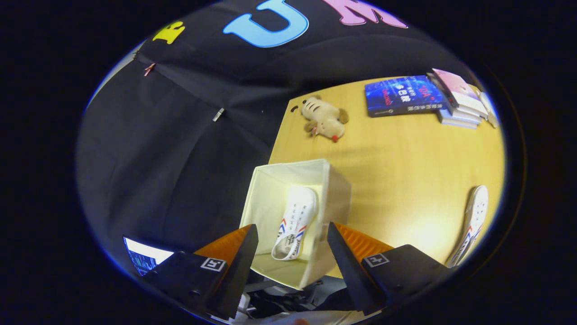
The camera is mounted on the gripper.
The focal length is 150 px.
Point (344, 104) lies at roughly 20 inches from the camera.
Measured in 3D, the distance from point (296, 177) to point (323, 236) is 7 inches.
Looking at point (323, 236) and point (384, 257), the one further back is point (323, 236).
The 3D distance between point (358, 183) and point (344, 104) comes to 15 inches.
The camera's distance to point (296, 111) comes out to 27 inches.
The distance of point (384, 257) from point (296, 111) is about 29 inches.
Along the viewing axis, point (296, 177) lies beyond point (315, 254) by 7 inches.
